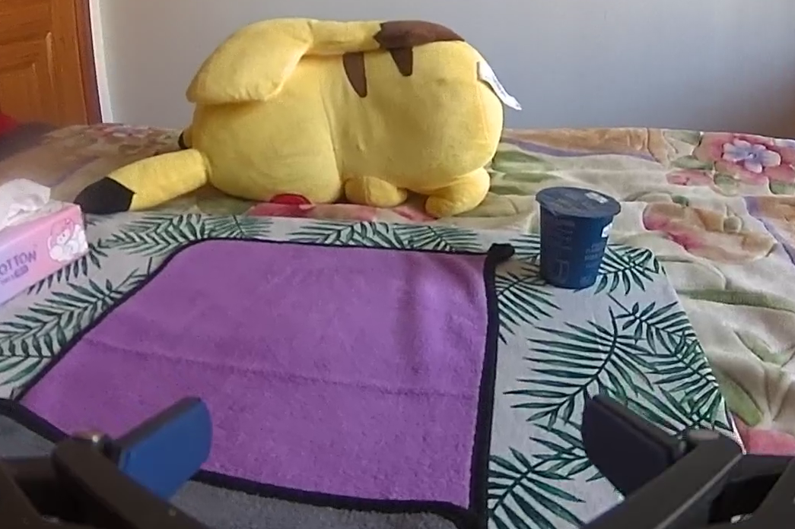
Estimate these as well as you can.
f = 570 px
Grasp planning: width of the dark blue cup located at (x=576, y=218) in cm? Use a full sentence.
The span of the dark blue cup located at (x=576, y=218) from edge to edge is 5.1 centimetres.

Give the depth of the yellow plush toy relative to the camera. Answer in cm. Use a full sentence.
The distance between the lens and the yellow plush toy is 60.1 centimetres.

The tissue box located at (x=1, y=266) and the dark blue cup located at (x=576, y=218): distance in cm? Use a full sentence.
The 3D distance between the tissue box located at (x=1, y=266) and the dark blue cup located at (x=576, y=218) comes to 46.1 centimetres.

